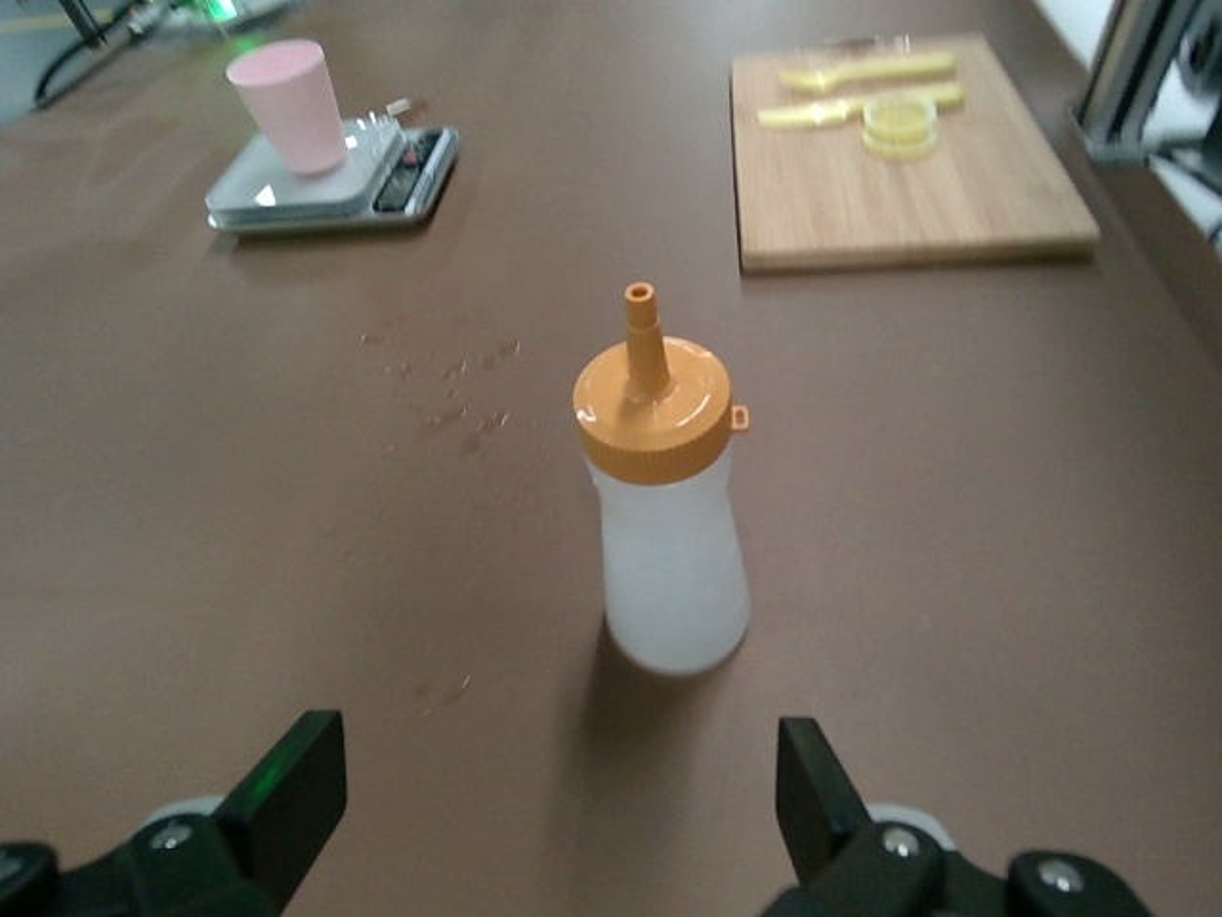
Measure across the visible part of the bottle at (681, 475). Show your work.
True span ≈ 4.9 cm
Edges: (596, 489), (730, 468)
Span in pixels = √((730 - 596)² + (489 - 468)²) = 136 px
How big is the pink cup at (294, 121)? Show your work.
True span ≈ 10.8 cm
Edges: (268, 44), (312, 174)
Span in pixels = √((312 - 268)² + (174 - 44)²) = 137 px
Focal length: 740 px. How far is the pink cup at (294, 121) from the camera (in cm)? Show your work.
Distance from the camera = focal length × true span / span in pixels = 740 × 10.8 / 137 = 58.3 cm
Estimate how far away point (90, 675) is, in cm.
38.7
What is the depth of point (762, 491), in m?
0.413
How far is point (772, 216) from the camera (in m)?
0.552
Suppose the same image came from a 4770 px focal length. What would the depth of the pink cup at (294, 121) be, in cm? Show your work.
Distance from the camera = focal length × true span / span in pixels = 4770 × 10.8 / 137 = 376.0 cm
